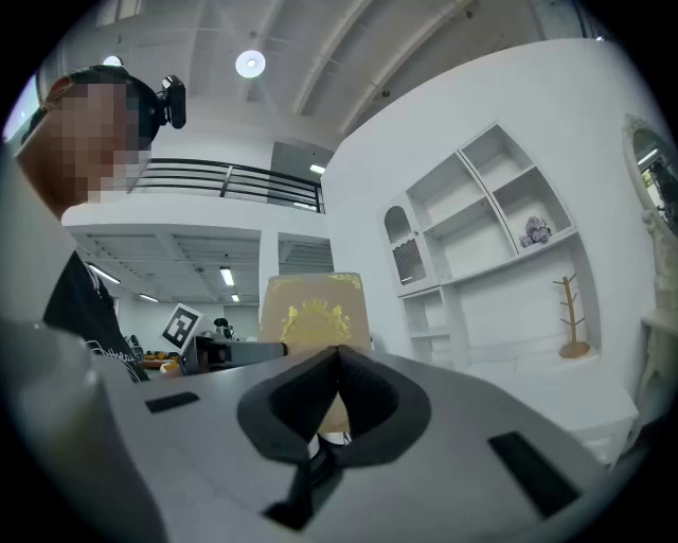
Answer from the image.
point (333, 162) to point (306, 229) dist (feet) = 4
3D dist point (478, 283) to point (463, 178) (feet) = 2
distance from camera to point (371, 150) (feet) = 5
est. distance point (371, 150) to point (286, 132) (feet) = 8
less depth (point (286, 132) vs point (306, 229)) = point (306, 229)
